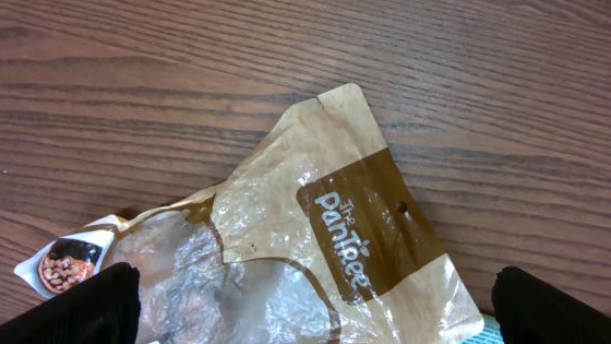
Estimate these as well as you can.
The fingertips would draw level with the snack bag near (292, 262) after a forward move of 81mm.
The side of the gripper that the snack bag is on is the left.
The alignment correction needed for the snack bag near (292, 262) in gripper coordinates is 18mm to the left and 65mm down.
